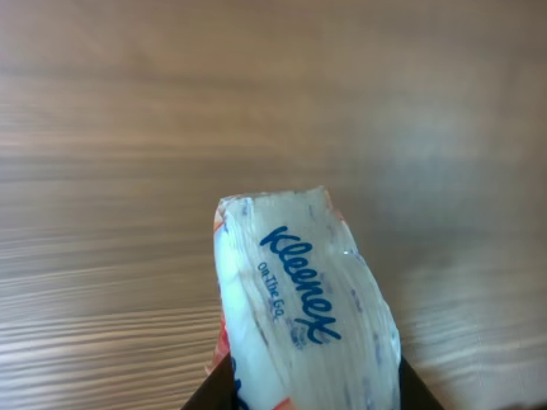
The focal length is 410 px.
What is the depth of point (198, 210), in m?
0.31
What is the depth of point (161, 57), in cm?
27.8
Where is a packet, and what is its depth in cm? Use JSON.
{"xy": [310, 335], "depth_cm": 7.3}
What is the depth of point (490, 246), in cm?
44.4
